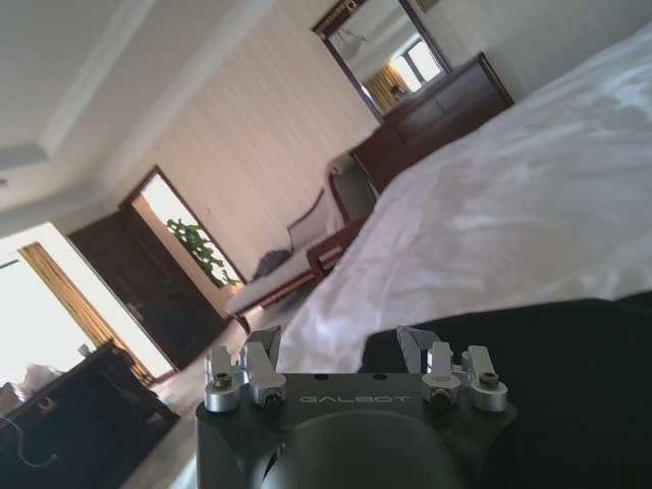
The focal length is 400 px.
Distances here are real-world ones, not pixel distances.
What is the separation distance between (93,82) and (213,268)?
2638mm

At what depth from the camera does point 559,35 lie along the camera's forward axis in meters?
2.813

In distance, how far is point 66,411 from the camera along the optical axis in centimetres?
259.8

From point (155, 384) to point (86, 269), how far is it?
1.549 meters

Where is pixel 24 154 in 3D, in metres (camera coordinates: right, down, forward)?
(-2.672, -0.845, 3.555)

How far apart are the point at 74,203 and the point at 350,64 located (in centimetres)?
354.7

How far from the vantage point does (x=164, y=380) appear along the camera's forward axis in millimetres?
4686

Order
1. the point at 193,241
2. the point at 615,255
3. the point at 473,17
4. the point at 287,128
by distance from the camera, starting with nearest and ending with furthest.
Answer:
1. the point at 615,255
2. the point at 473,17
3. the point at 287,128
4. the point at 193,241

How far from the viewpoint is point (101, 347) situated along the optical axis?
9.574ft

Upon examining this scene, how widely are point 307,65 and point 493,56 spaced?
5.022 feet

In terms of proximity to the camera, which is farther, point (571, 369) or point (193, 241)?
point (193, 241)

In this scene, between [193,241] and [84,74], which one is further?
[193,241]

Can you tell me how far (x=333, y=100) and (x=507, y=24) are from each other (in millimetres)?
1452

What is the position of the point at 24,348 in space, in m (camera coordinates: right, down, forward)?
(-3.143, 1.068, 4.184)

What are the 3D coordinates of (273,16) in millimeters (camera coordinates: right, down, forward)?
(-422, -2020, 3456)

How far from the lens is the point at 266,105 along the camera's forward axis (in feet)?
12.454

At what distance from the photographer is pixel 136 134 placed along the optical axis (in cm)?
430.4

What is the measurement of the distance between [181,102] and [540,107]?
151.20 inches

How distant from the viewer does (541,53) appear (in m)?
2.891

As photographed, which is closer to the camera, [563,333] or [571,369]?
[571,369]

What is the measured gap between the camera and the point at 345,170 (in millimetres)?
3133

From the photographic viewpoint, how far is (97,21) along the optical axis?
276.2 centimetres

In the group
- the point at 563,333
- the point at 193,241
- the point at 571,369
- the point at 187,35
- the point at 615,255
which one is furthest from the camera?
the point at 193,241
